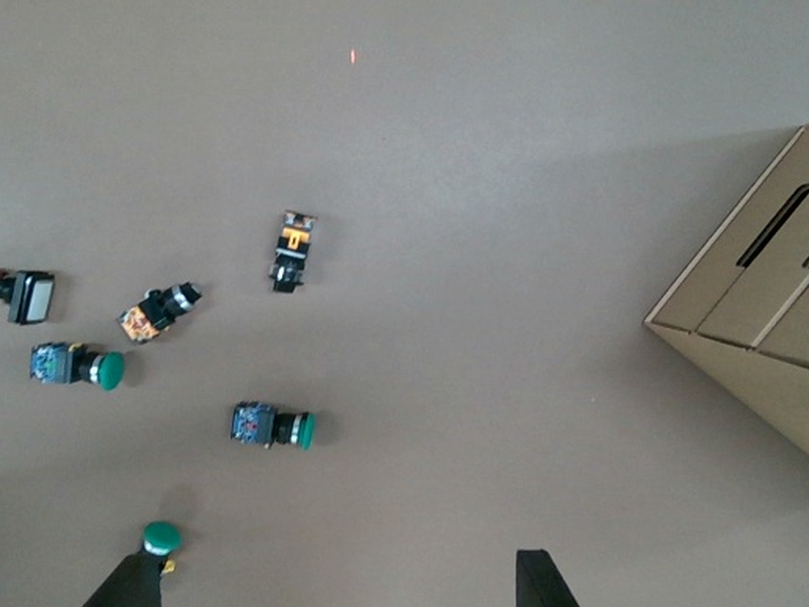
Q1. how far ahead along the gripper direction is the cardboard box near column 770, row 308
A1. 29.3 centimeters from the fingertips.

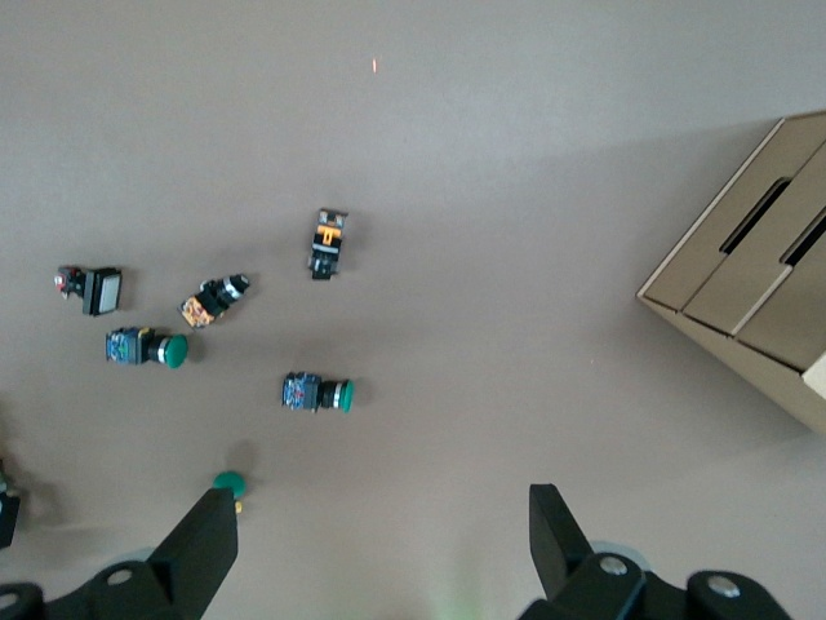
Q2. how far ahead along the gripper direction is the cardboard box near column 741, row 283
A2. 28.1 centimeters from the fingertips.

